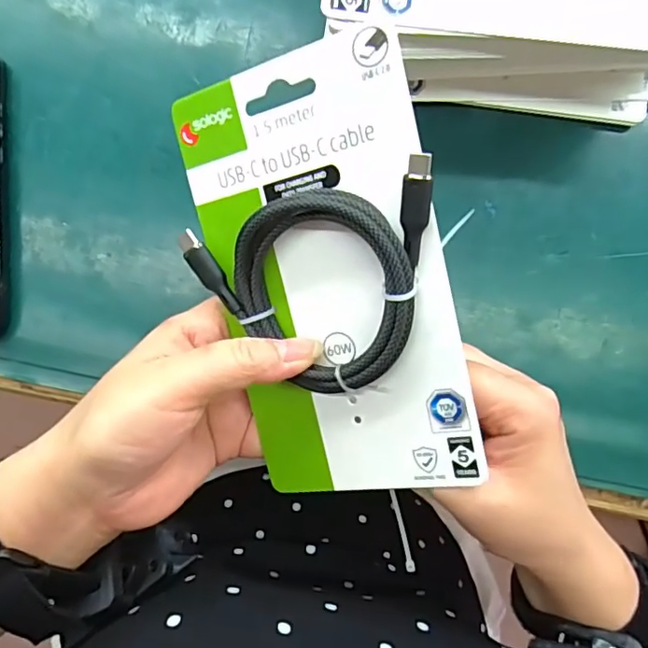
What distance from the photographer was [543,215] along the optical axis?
30.7 cm

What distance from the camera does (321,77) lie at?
20.9 centimetres

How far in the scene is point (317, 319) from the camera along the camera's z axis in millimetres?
232

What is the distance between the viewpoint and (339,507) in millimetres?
372

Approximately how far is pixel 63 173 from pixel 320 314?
18.1 cm

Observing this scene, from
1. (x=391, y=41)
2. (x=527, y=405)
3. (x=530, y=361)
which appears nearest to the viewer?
(x=391, y=41)

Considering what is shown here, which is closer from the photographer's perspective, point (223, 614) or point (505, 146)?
point (223, 614)

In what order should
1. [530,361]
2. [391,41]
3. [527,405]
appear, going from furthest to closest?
1. [530,361]
2. [527,405]
3. [391,41]

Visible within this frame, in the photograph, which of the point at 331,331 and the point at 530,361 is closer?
the point at 331,331

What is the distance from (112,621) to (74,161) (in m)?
0.235

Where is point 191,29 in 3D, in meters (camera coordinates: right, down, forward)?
(-0.074, -0.165, 0.309)

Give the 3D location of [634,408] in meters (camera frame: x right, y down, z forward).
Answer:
(0.171, 0.047, 0.304)

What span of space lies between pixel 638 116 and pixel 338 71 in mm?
196

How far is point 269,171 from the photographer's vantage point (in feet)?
0.740

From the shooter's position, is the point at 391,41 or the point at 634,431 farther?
the point at 634,431

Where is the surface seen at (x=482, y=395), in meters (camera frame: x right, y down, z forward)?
(0.065, 0.029, 0.226)

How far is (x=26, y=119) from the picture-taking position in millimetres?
308

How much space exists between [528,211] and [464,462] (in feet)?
0.520

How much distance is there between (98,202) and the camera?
0.307m

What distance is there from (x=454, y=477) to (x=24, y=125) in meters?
0.293

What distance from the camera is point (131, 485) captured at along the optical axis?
21.2 centimetres

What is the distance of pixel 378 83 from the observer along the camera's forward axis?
202 millimetres

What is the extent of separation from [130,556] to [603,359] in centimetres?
26.3
